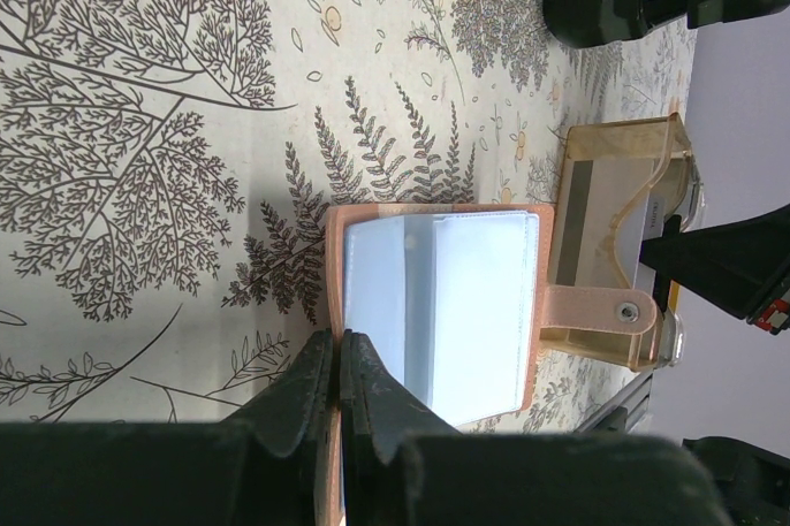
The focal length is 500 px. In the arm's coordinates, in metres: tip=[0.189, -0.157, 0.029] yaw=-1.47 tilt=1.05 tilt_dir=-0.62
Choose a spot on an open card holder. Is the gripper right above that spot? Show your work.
Open card holder: pixel (438, 311)
Where the gripper would land: (285, 329)
Error right in the picture ≈ 0.064 m
Error up in the picture ≈ -0.002 m
Picture right, in the arm's axes = (cos(yaw), sin(yaw)) = (cos(-1.47), sin(-1.47)) = (0.101, -0.995)
Picture up, in the arm's axes = (-sin(yaw), cos(yaw)) = (0.995, 0.101)
Move = error right * picture right + error up * picture up = 0.064 * (0.101, -0.995) + (-0.002) * (0.995, 0.101) = (0.004, -0.064) m
Target = tip + move = (0.189, -0.157) + (0.004, -0.064) = (0.193, -0.221) m
Length of the move = sqrt(0.004^2 + (-0.064)^2) = 0.064 m
Lined up (within 0.02 m)? 0.064 >= 0.02, so no
